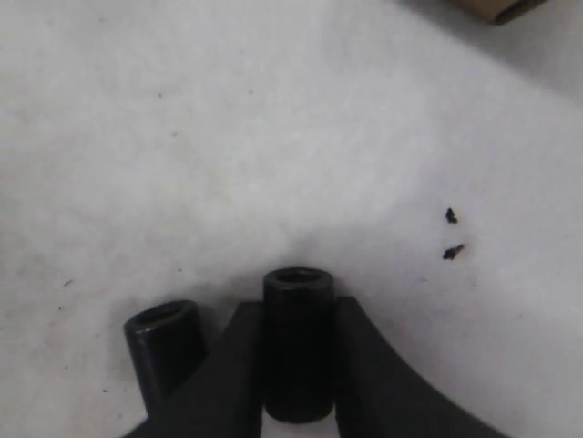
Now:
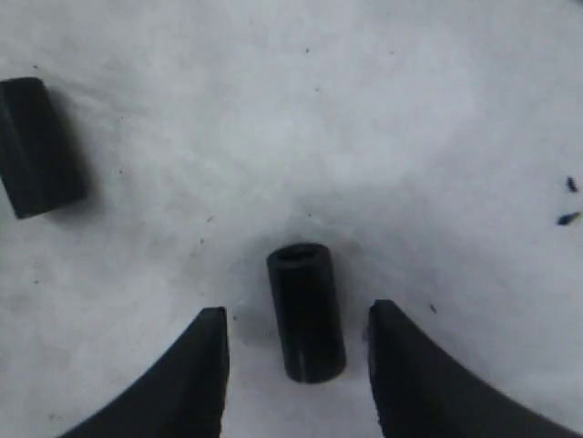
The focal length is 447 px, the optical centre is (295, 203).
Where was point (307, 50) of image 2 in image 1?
[159, 95]
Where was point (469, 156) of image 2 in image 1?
[342, 193]
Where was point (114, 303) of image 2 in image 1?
out of view
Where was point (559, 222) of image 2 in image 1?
[445, 256]
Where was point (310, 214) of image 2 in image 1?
[179, 268]
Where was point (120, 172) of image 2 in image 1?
out of view
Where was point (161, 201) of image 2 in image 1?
[12, 267]
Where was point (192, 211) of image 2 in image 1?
[47, 275]
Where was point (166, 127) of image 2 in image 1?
[12, 186]
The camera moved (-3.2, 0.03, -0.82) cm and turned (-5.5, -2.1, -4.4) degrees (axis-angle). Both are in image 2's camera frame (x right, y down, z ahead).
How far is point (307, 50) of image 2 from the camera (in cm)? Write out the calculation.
In image 1: (159, 95)
Lens distortion: small
With the camera's turn undone = (159, 95) rotated by (5.5, 2.1, 4.4) degrees = (183, 40)
Parallax in x = 183 - 307 = -124 px
Pixels from centre = 183 - 295 = -112 px
Depth = (focal length * move right - pixels from centre * move ahead) / parallax = (447 * (-3.2) - (-112) * (-0.82)) / (-124) = (-1430.4 - 91.84) / (-124) = -1522.24 / (-124) = 12.3 cm
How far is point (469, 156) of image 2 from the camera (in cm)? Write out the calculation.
In image 1: (342, 193)
Lens distortion: small
With the camera's turn undone = (342, 193) rotated by (5.5, 2.1, 4.4) degrees = (361, 154)
Parallax in x = 361 - 469 = -108 px
Pixels from centre = 361 - 295 = 66 px
Depth = (focal length * move right - pixels from centre * move ahead) / parallax = (447 * (-3.2) - 66 * (-0.82)) / (-108) = (-1430.4 - (-54.12)) / (-108) = -1376.28 / (-108) = 12.7 cm
